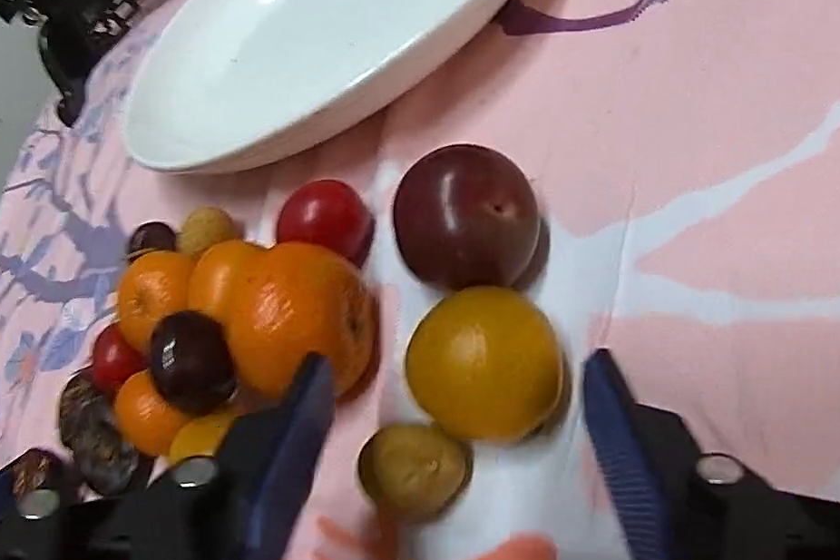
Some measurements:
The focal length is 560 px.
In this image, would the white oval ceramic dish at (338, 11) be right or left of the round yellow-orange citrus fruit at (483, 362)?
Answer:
left
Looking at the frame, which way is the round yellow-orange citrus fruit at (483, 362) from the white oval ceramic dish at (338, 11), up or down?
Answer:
down
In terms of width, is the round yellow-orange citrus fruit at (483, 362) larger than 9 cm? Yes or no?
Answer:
no
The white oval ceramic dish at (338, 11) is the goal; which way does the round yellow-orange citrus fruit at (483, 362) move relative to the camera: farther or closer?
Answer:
farther
